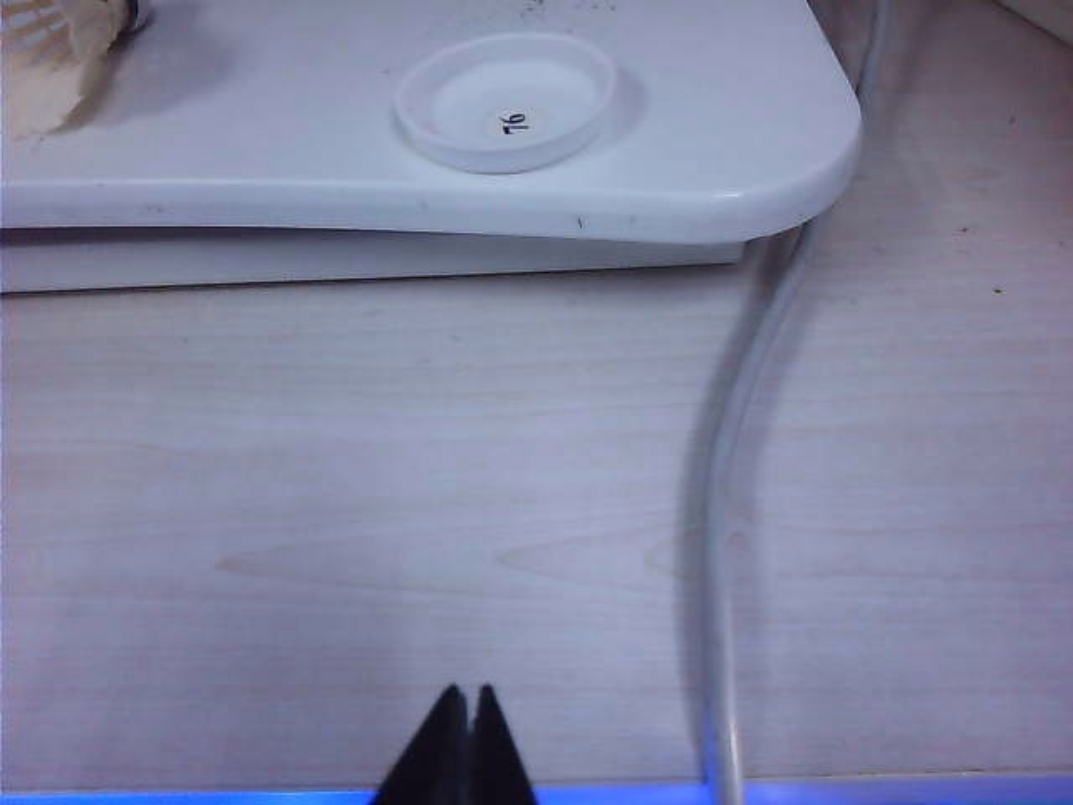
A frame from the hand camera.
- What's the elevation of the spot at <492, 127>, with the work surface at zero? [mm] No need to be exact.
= 60
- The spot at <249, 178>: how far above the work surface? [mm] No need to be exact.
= 57
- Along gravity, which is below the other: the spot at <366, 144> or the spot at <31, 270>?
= spot at <31, 270>
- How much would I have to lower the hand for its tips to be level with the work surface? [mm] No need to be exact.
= 89
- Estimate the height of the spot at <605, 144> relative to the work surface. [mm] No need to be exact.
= 58
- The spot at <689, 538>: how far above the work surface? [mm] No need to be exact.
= 0
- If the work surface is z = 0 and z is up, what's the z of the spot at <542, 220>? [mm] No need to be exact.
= 50
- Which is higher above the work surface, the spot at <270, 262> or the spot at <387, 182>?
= spot at <387, 182>
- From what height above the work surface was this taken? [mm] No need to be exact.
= 186
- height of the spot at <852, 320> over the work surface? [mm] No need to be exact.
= 0
